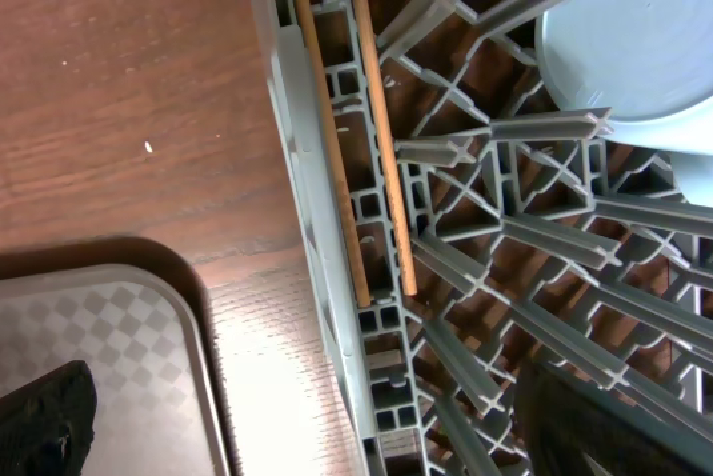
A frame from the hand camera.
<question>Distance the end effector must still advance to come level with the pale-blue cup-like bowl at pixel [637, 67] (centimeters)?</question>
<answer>9.9 cm</answer>
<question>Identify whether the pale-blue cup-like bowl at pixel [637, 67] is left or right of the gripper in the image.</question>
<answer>right</answer>
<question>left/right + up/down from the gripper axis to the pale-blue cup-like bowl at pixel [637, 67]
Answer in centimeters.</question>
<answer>12.6 cm to the right; 6.3 cm up</answer>
